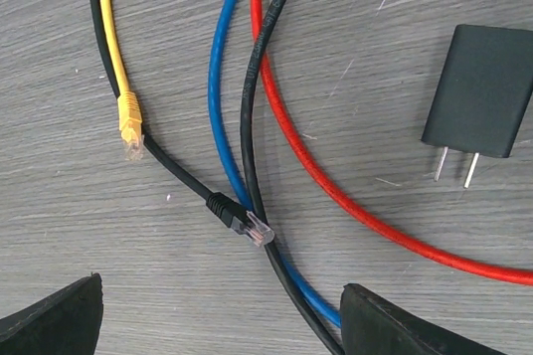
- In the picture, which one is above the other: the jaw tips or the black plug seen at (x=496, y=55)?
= the black plug seen at (x=496, y=55)
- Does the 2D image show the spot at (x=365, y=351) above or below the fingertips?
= below
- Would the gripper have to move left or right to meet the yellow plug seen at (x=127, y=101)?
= left
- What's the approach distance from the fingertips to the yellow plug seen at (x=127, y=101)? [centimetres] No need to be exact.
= 14
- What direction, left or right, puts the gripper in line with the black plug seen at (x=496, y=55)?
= right
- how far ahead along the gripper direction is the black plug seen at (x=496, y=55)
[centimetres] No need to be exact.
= 8
